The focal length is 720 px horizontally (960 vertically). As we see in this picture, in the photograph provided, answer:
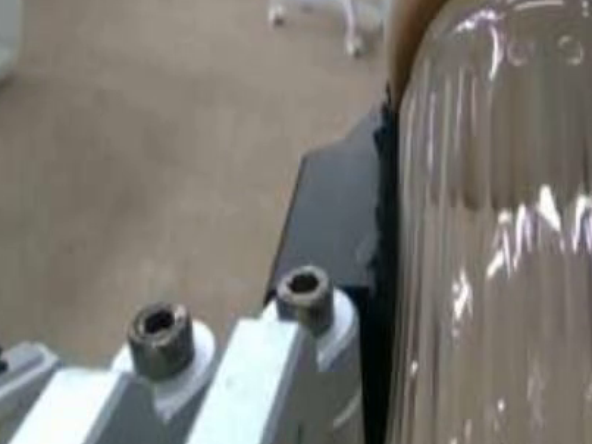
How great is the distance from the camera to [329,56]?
2735 mm

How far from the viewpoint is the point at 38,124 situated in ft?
5.922

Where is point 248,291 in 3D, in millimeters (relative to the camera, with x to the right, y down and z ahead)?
(-78, 92, 1340)

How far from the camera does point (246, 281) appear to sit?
1.367 m

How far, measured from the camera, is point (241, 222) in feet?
5.106

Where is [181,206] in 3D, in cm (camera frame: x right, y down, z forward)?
(-22.8, -2.6, 156.6)

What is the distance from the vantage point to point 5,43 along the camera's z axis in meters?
1.896

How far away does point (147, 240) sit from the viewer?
4.715 feet

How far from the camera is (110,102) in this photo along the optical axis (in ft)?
6.486

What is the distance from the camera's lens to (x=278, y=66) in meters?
2.511

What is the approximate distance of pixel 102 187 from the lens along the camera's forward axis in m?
1.589
